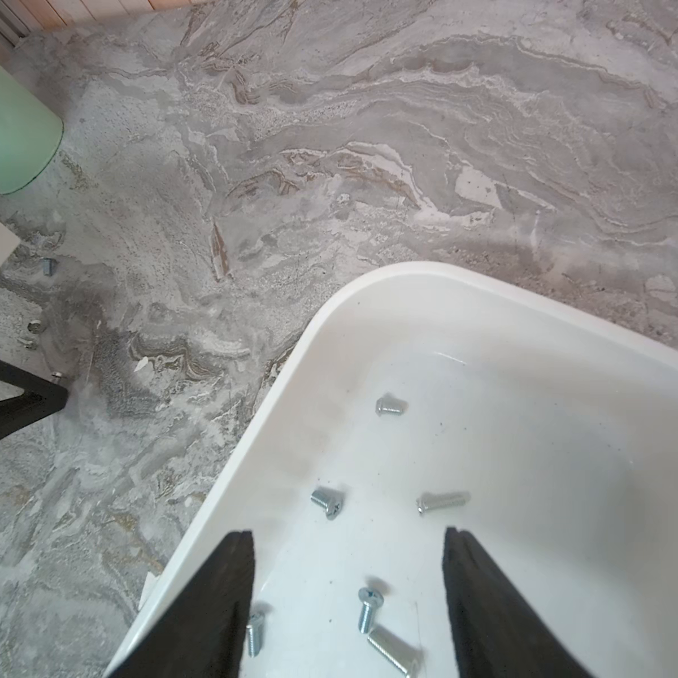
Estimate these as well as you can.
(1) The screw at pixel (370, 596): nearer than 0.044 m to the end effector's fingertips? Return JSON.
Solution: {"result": false}
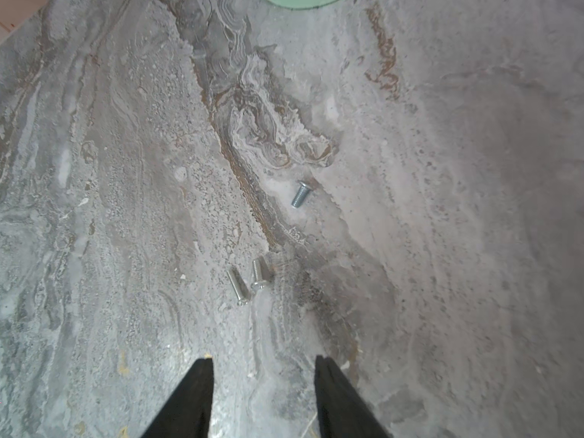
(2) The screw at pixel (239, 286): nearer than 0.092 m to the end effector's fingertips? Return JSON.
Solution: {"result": true}
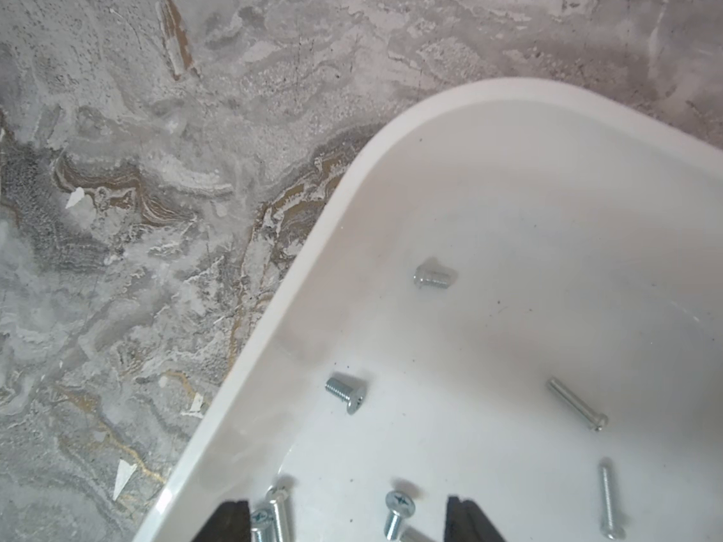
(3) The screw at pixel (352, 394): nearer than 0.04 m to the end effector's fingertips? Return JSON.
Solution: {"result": false}
